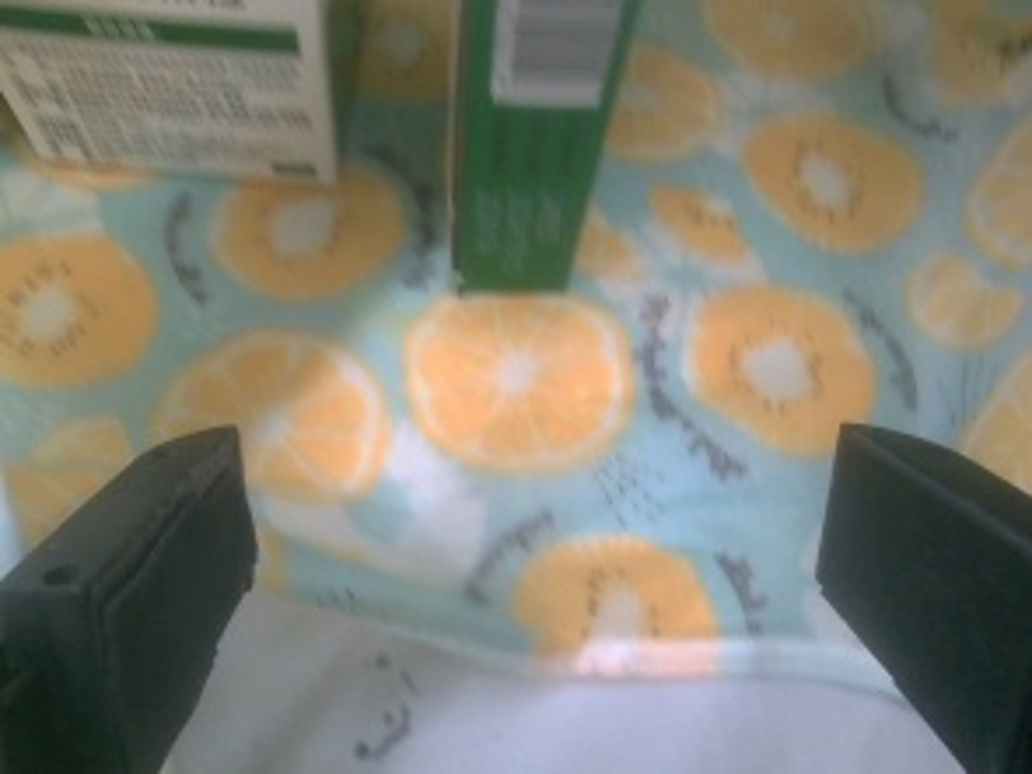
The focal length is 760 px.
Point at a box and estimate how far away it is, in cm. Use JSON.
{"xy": [540, 47], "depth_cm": 13.0}
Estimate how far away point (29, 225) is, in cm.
17.9
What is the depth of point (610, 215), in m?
0.195
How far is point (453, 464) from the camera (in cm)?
16.2
